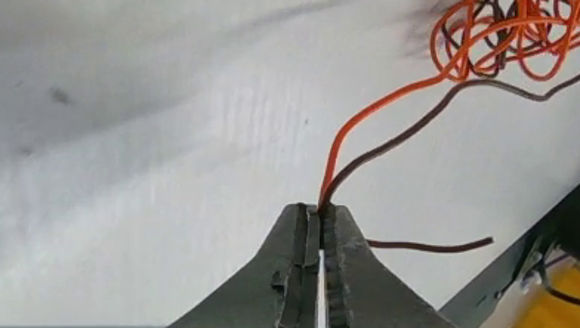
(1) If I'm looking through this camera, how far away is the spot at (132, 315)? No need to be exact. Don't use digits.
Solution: twenty centimetres
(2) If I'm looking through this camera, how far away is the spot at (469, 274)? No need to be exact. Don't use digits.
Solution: forty-nine centimetres
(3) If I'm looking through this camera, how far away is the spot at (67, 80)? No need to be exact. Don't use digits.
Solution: thirteen centimetres
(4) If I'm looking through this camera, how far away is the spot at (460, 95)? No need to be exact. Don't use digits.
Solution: twenty-nine centimetres
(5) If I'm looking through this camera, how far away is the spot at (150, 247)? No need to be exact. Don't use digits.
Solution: nineteen centimetres
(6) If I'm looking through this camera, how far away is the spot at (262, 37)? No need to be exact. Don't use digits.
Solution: seventeen centimetres
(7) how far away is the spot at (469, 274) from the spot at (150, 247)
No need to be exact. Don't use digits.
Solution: thirty-six centimetres
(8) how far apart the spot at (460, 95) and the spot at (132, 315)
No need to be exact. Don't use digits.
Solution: seventeen centimetres
